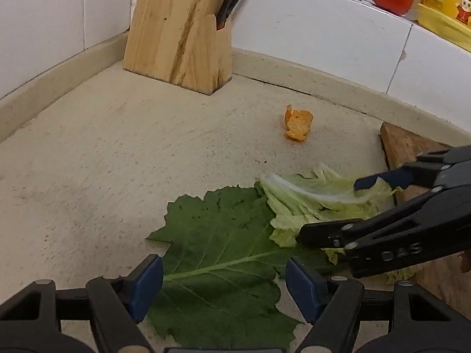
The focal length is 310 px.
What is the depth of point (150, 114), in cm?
35.6
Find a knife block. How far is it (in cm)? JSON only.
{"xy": [179, 21], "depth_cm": 35.6}
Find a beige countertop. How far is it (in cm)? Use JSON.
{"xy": [76, 171], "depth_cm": 26.8}
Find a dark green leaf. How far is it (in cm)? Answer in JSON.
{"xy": [221, 267], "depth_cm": 21.4}
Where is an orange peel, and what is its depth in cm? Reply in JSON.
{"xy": [299, 124], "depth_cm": 35.9}
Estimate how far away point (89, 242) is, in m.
0.22
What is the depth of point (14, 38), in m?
0.26
